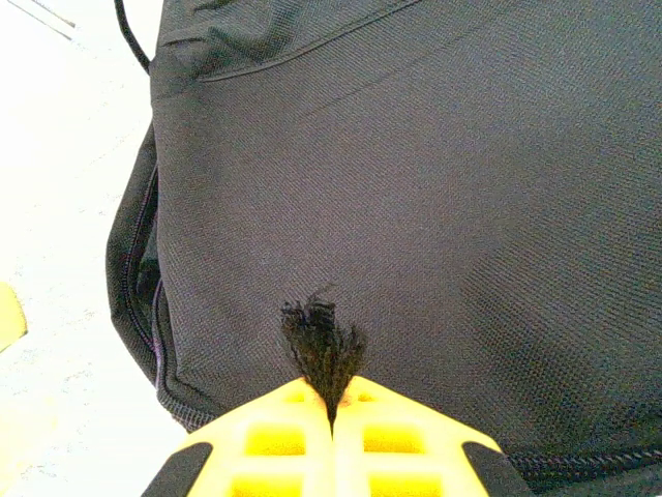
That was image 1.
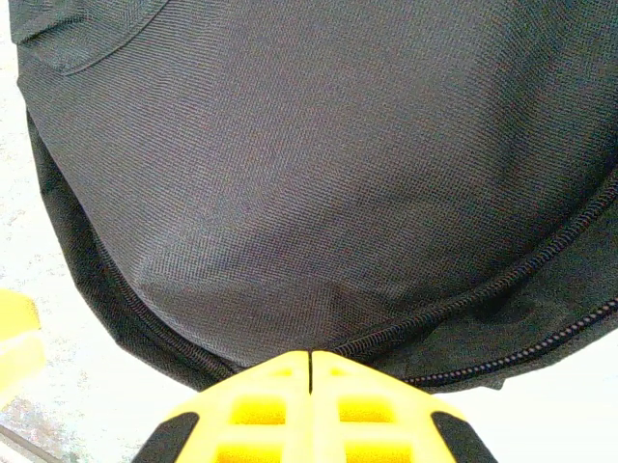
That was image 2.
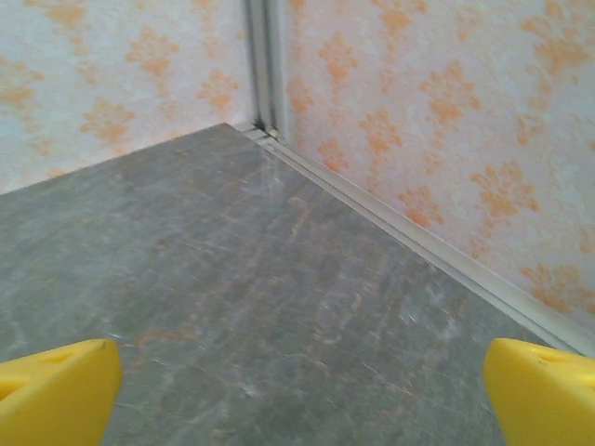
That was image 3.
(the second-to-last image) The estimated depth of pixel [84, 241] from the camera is 170 mm.
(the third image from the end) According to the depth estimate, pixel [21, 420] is 394 mm from the camera.
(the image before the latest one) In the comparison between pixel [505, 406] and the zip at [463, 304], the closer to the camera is the zip at [463, 304].
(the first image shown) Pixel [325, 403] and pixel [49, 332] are 440 mm apart.
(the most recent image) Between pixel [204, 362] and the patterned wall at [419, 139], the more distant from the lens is the patterned wall at [419, 139].
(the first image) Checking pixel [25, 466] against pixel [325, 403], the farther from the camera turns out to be pixel [25, 466].
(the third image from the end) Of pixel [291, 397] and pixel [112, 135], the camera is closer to pixel [291, 397].
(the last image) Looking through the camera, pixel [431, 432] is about 194 mm away.
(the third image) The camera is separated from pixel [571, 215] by 267 mm.
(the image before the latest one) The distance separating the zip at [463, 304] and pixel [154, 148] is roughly 123 mm.
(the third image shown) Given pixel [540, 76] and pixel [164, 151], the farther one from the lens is pixel [164, 151].
